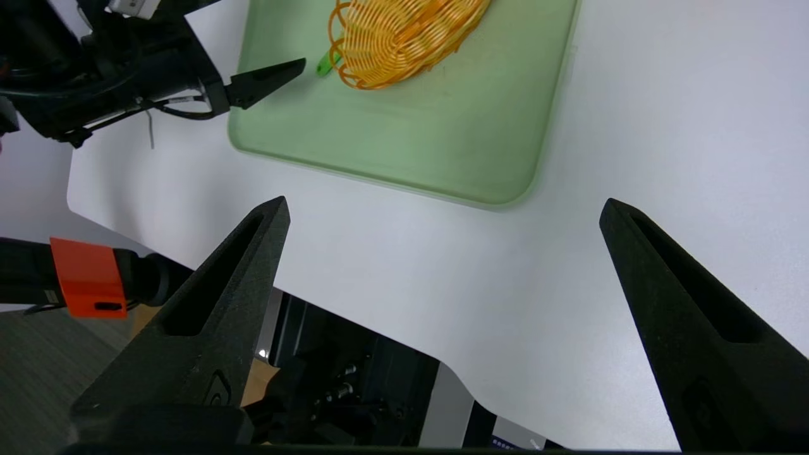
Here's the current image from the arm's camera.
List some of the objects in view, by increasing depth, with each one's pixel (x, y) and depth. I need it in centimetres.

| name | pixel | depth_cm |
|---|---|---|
| green tray | [472, 127] | 36.1 |
| orange wicker basket | [376, 44] | 37.1 |
| green handle | [324, 66] | 43.3 |

